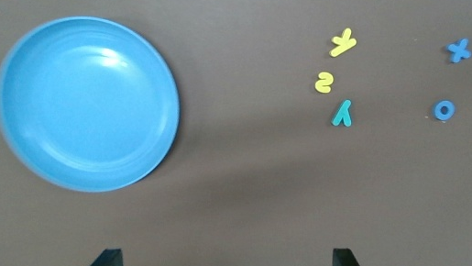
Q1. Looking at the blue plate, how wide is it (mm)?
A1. 199

